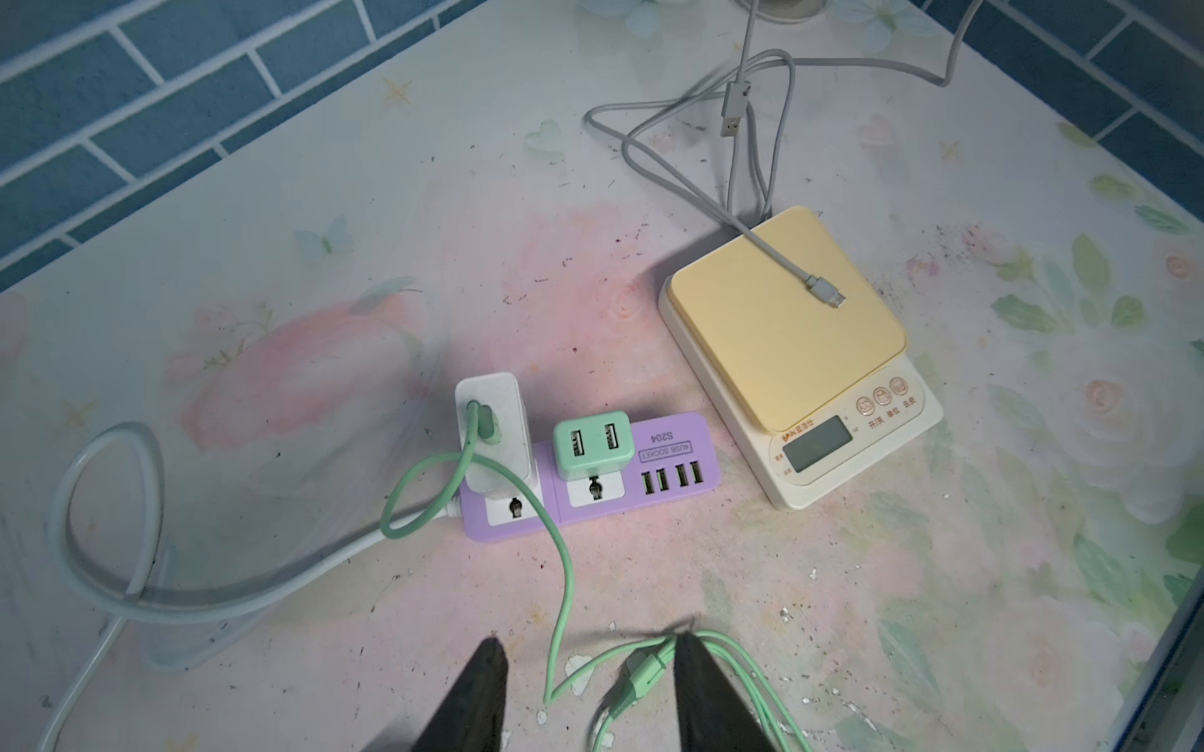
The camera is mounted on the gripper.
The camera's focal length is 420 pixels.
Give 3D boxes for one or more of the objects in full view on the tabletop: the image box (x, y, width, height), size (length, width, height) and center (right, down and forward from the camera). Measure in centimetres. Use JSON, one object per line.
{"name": "yellow digital kitchen scale", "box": [659, 207, 284, 302], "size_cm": [16.8, 13.3, 3.7], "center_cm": [13.2, -1.1, 30.0]}

